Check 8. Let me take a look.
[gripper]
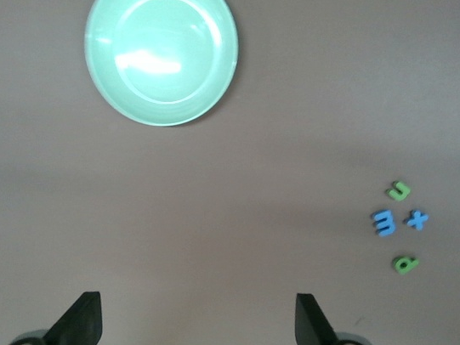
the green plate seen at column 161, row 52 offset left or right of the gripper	Left 7 cm.
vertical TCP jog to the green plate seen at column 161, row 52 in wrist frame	Up 22 cm.
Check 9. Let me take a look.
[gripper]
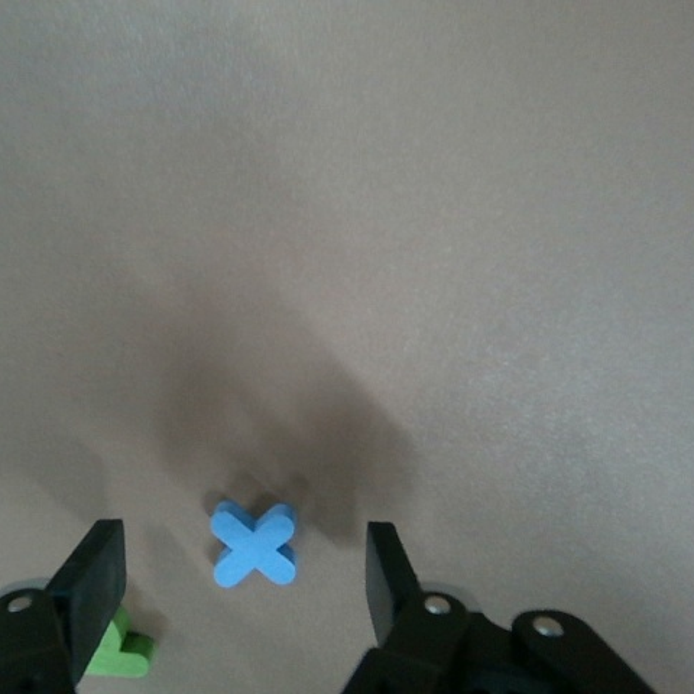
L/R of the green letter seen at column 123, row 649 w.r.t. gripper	Left.
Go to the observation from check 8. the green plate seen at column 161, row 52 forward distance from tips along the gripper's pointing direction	30 cm.
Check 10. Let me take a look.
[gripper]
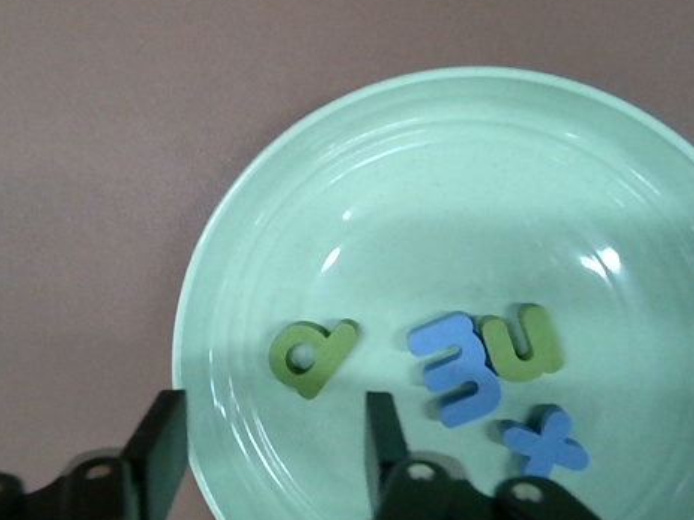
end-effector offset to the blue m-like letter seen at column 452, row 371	Right 6 cm; up 1 cm; forward 4 cm.
